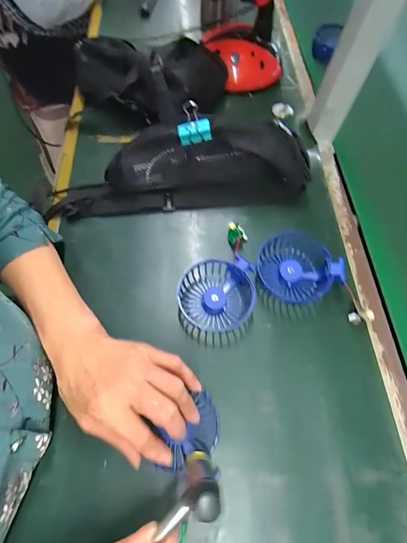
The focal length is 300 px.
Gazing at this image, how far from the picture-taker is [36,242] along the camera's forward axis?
32.5cm

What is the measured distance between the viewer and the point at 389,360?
363 mm

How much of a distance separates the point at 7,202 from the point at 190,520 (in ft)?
1.223

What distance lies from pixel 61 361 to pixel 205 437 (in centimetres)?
15.7

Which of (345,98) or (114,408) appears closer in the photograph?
(114,408)

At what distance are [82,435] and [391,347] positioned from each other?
37.5 cm

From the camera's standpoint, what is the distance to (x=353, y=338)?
1.184 feet

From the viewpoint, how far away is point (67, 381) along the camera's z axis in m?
0.270

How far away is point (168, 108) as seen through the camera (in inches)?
19.12

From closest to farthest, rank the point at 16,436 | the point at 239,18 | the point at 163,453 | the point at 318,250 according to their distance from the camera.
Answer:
the point at 16,436, the point at 163,453, the point at 318,250, the point at 239,18

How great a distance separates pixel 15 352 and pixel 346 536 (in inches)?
13.40

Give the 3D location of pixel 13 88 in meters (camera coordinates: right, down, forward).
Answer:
(-0.560, -0.536, 0.867)

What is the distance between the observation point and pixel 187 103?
15.28 inches

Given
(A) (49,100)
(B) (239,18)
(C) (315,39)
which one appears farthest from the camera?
(A) (49,100)

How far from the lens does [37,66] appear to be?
787 millimetres

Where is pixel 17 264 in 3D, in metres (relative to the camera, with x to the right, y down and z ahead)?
(-0.195, -0.007, 0.308)

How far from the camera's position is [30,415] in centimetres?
26.6

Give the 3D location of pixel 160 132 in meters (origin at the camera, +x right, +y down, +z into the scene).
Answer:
(-0.062, -0.196, 0.428)

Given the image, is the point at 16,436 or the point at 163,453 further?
the point at 163,453

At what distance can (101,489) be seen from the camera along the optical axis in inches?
12.05

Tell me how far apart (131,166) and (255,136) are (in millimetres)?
175

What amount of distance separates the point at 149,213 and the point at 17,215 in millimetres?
172

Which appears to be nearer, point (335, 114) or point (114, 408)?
point (114, 408)
